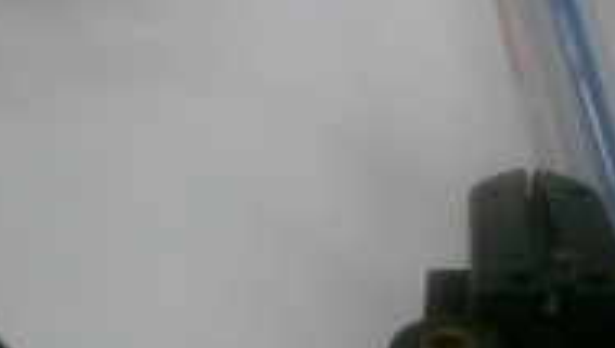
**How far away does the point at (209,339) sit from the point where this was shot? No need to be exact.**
17 cm

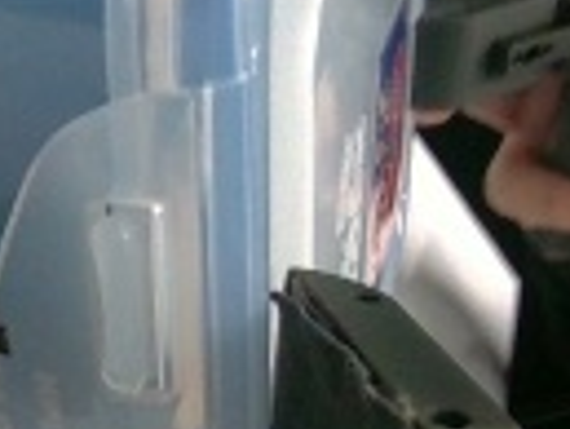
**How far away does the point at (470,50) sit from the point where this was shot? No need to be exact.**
25 cm

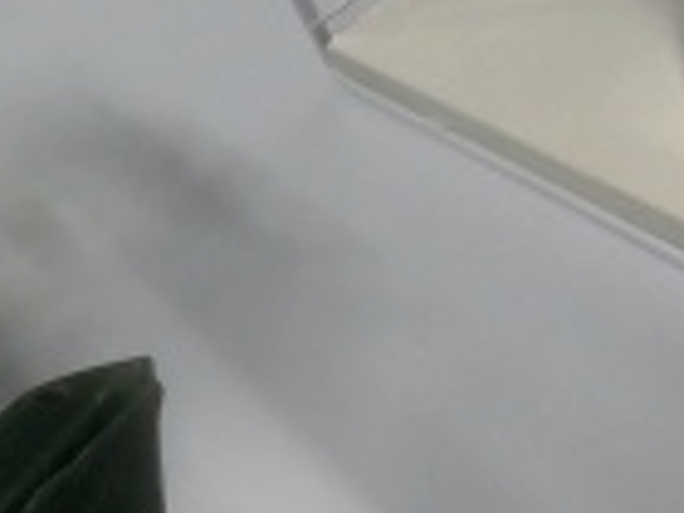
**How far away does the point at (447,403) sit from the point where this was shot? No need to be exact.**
22 cm

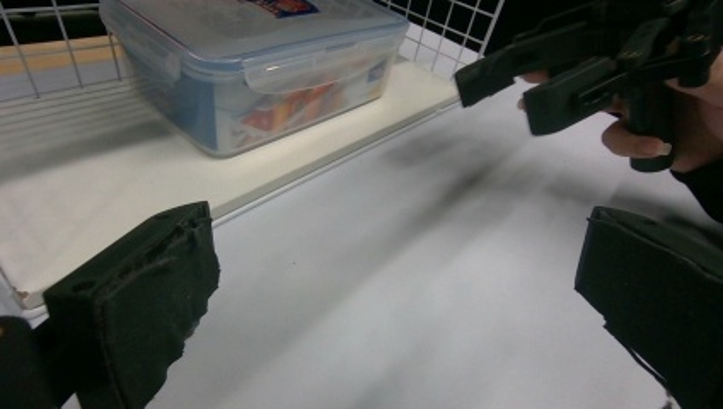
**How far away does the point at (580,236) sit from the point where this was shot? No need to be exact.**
28 cm

